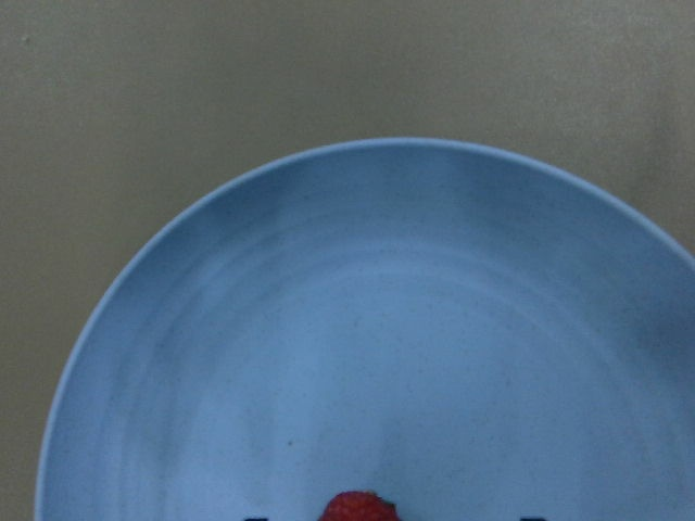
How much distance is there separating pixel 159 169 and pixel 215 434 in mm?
105

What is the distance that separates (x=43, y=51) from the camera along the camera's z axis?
0.217m

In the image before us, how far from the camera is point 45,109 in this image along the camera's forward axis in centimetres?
21.3

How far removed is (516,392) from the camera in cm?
16.8

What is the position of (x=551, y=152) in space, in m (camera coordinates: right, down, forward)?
(0.071, -0.037, 0.176)

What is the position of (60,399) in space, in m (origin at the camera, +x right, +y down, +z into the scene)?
(-0.091, 0.045, 0.158)

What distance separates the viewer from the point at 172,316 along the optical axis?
0.573 feet

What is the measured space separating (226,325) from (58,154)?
0.107 metres

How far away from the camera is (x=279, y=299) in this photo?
182 millimetres

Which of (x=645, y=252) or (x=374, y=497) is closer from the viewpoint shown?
(x=645, y=252)

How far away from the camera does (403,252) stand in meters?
0.178

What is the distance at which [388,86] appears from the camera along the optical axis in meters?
0.189

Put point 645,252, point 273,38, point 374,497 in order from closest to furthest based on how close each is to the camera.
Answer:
point 645,252 < point 374,497 < point 273,38

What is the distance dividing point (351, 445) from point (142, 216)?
119mm

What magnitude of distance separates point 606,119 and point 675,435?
10.5cm

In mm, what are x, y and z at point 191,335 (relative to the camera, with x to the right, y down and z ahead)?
(-56, 27, 178)

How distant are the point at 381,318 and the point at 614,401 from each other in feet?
0.261

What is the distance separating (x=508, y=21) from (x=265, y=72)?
0.307 feet

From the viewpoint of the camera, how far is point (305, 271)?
18.1cm

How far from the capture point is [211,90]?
201 millimetres

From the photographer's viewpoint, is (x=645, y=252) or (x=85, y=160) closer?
(x=645, y=252)

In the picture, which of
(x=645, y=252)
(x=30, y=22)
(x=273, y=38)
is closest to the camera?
(x=645, y=252)

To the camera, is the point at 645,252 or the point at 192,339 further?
the point at 192,339
